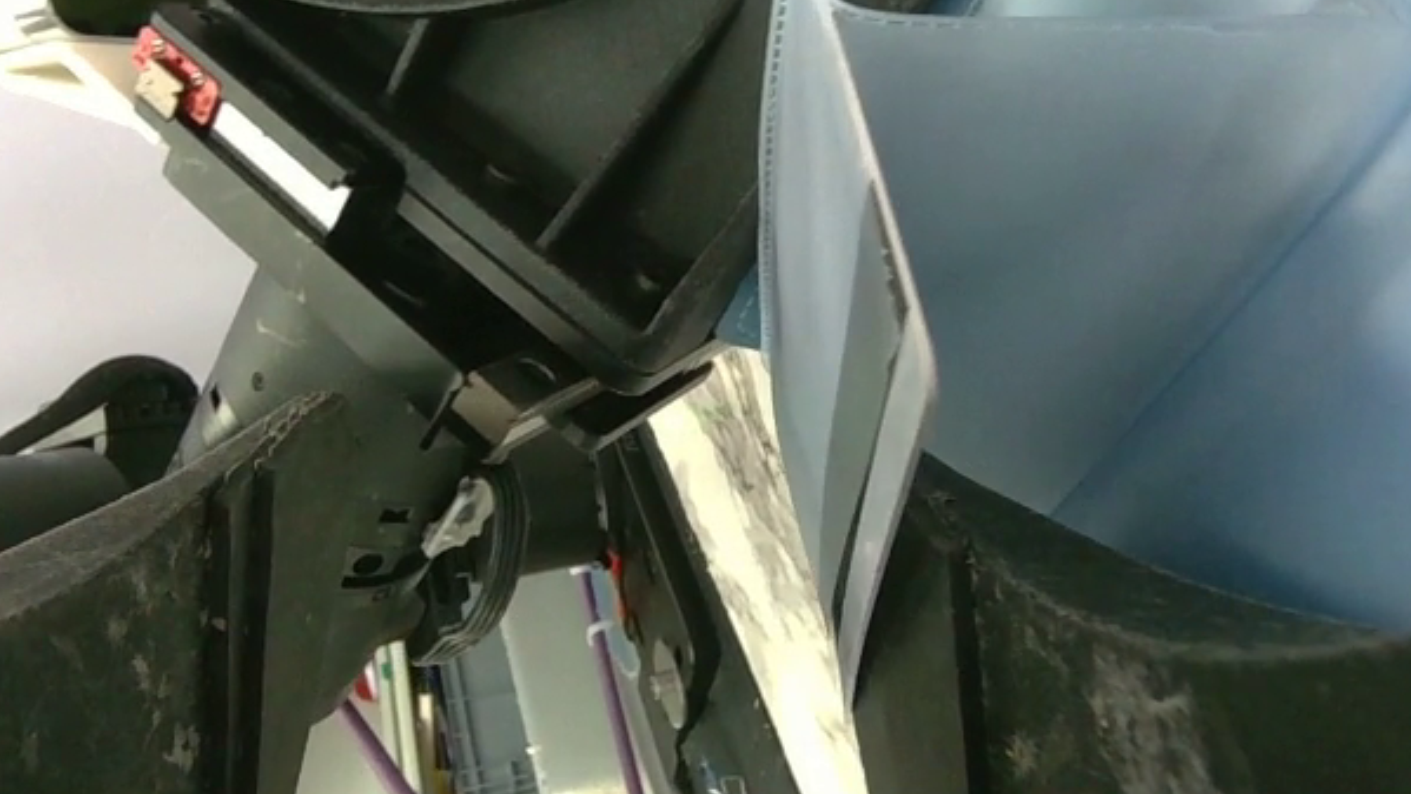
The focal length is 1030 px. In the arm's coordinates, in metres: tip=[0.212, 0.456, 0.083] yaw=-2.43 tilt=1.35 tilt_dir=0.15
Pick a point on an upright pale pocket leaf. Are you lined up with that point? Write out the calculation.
Upright pale pocket leaf: pixel (835, 302)
Spot straight below the gripper: (577, 413)
Gap right in the image ≈ 0.049 m
Gap up in the image ≈ 0.033 m
Image right, in the arm's axes = (cos(yaw), sin(yaw)) = (cos(-2.43), sin(-2.43)) = (-0.757, -0.653)
Image up, in the arm's axes = (-sin(yaw), cos(yaw)) = (0.653, -0.757)
Move = gap right × image right + gap up × image up = 0.049 × (-0.757, -0.653) + 0.033 × (0.653, -0.757) = (-0.016, -0.057) m
Target = tip + move = (0.212, 0.456) + (-0.016, -0.057) = (0.196, 0.399) m
Length of the move = √((-0.016)² + (-0.057)²) = 0.059 m
Lined up (within 0.02 m)? 0.059 ≥ 0.02, so no
